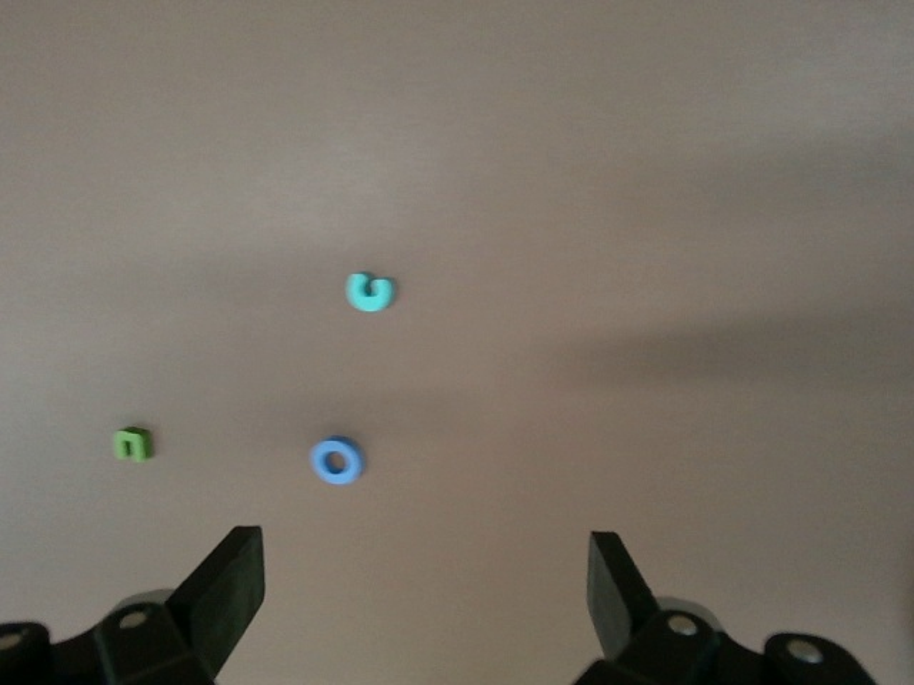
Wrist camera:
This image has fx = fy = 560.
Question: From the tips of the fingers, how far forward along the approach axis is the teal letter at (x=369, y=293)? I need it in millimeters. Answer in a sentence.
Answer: Looking down the gripper's axis, the fingertips are behind the teal letter at (x=369, y=293) by 176 mm.

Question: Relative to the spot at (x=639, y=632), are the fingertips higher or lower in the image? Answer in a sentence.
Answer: In the image, the fingertips appear higher than the spot at (x=639, y=632).

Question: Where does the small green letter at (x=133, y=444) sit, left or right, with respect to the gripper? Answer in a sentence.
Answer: Compared with the jaws, the small green letter at (x=133, y=444) is off to the left.

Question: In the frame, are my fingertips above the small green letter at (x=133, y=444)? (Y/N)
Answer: N.

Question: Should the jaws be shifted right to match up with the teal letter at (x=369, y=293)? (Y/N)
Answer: N

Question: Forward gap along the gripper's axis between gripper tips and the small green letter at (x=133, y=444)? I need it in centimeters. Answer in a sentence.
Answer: Along the tool axis, the small green letter at (x=133, y=444) sits beyond the tool tip by 23.1 cm.

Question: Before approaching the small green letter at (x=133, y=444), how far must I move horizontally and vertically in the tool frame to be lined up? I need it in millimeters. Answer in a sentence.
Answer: To line the gripper up with the small green letter at (x=133, y=444) in its own frame, it should move 227 mm left and 28 mm down.

